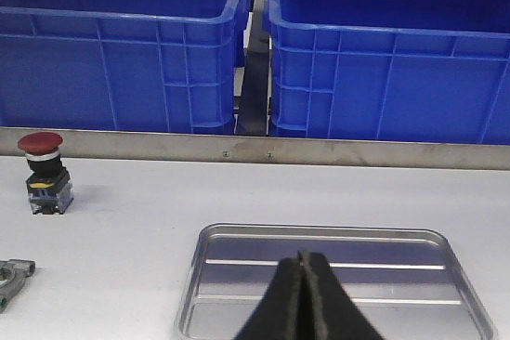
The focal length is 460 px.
Which side would I find the tray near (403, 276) on relative to my fingers, left or right? Return JSON.
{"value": "right"}
How far forward until the jaws are level with the tray (cm)? Return JSON.
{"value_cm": 24.7}
